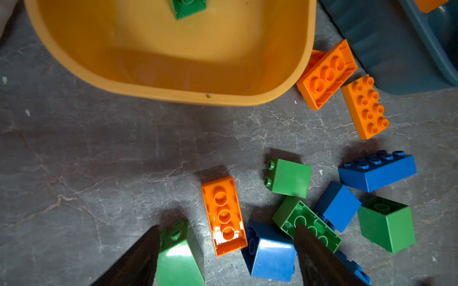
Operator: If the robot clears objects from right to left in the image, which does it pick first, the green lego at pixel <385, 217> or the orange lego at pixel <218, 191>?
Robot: the green lego
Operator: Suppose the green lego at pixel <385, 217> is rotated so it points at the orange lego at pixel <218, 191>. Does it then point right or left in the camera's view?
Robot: left
